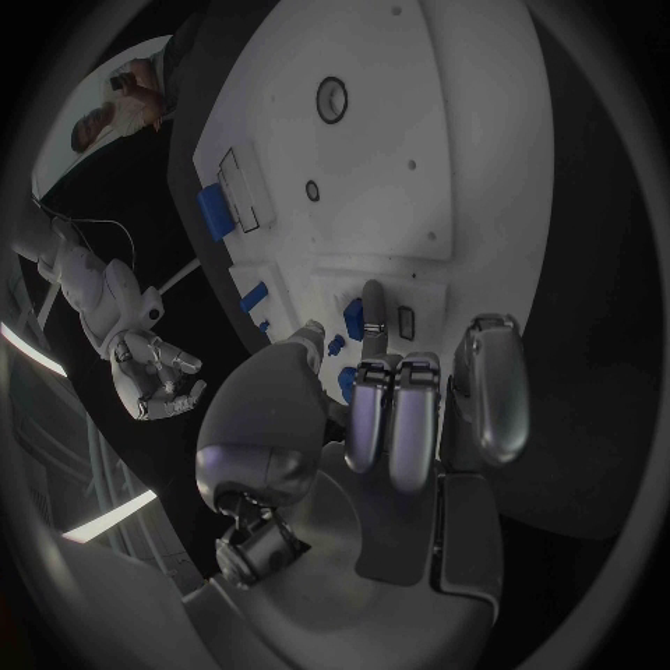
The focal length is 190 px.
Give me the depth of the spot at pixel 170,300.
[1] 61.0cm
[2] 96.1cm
[2]
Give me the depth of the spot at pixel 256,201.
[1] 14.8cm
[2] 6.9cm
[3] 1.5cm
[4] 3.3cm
[1]
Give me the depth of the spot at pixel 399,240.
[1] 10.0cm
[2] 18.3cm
[1]
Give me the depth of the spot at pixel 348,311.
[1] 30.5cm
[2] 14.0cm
[2]
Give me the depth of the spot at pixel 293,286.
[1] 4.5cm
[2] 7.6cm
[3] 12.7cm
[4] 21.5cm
[4]
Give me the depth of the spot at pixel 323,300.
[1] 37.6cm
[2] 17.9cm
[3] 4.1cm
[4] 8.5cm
[2]
